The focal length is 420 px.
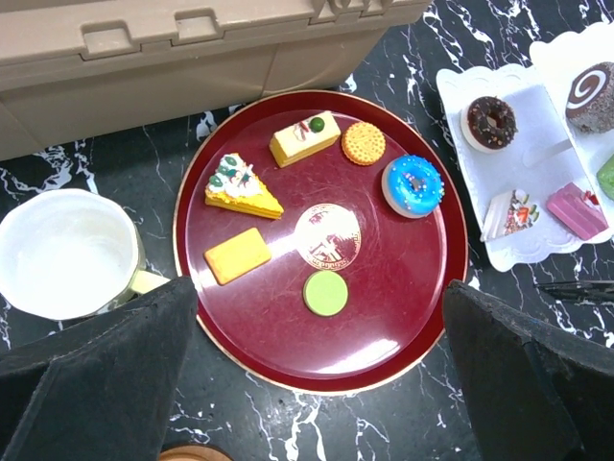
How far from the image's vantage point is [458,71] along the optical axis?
51.9 cm

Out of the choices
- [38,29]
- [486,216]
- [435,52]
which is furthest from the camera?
[435,52]

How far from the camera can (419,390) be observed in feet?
1.396

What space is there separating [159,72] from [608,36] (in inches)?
16.41

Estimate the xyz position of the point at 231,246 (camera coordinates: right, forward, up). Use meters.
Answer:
(-0.070, 0.391, -0.015)

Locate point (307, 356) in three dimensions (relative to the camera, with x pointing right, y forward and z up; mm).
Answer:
(1, 399, -122)

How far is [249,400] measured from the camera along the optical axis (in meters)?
0.382

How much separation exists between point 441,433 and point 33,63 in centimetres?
45.9

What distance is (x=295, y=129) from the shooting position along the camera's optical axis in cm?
40.2

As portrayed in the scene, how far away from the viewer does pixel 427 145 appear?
1.478 feet

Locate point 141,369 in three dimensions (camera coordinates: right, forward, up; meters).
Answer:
(-0.042, 0.107, -0.035)

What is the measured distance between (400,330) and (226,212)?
21.4 centimetres

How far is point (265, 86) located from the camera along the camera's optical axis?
39.6 centimetres

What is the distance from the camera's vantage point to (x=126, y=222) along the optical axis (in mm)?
277

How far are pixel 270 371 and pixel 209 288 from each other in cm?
9.4

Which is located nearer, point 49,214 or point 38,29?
point 38,29

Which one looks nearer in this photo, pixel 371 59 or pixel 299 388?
pixel 299 388

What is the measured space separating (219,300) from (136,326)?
0.949 feet

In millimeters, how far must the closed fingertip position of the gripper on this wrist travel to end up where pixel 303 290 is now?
261

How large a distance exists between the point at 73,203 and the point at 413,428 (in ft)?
1.215

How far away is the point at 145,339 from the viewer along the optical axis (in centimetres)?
10.8

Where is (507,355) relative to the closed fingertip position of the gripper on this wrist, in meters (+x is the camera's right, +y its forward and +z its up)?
(0.043, -0.054, -0.011)

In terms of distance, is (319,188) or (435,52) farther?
(435,52)

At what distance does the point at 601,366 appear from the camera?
6.8 cm

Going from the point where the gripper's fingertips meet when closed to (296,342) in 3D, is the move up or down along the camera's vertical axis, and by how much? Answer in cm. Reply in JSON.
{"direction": "down", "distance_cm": 8.8}

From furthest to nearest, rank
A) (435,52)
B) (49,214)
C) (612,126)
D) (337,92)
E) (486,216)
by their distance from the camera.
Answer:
1. (435,52)
2. (486,216)
3. (337,92)
4. (612,126)
5. (49,214)

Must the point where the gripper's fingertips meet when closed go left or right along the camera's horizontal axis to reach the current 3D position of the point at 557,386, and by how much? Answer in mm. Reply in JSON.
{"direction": "right", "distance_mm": 43}
